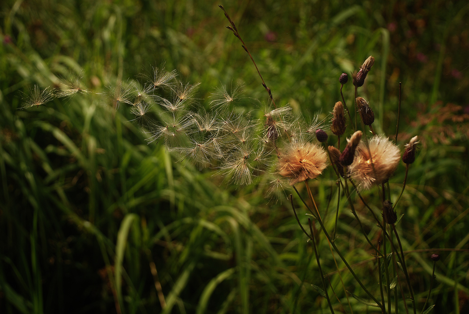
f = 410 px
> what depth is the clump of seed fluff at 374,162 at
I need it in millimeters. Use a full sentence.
Relative to the camera, the clump of seed fluff at 374,162 sits at a depth of 202 millimeters.
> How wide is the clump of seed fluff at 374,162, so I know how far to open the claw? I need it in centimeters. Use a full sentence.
Side to side, the width of the clump of seed fluff at 374,162 is about 2.7 centimeters.
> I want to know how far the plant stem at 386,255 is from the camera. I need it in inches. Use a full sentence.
The plant stem at 386,255 lies at roughly 8.1 inches from the camera.
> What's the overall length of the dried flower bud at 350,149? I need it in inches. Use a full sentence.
Measured end to end, the dried flower bud at 350,149 is approximately 0.7 inches.
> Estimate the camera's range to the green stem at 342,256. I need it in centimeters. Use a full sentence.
The green stem at 342,256 lies at roughly 21.0 centimeters from the camera.
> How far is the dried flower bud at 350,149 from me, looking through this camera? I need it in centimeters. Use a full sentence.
The estimated depth of the dried flower bud at 350,149 from the camera is 19.1 centimeters.
